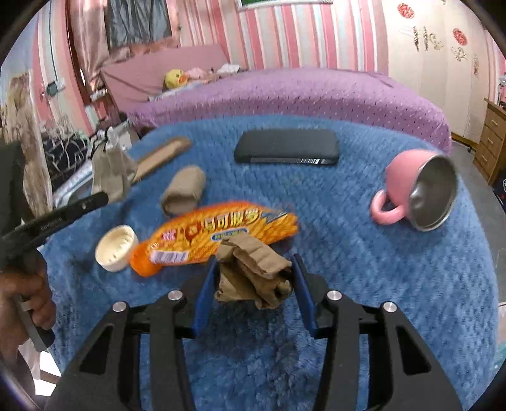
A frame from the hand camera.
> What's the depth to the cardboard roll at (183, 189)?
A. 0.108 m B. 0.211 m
B. 0.211 m
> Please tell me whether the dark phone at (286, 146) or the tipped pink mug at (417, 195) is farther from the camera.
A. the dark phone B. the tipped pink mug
A. the dark phone
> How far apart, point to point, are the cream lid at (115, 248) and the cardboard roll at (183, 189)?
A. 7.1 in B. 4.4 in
B. 4.4 in
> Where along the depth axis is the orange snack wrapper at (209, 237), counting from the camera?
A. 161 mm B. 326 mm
A. 161 mm
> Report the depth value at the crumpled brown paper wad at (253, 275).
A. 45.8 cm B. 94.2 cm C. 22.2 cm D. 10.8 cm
D. 10.8 cm
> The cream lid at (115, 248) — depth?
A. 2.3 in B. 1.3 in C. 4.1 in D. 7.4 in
D. 7.4 in
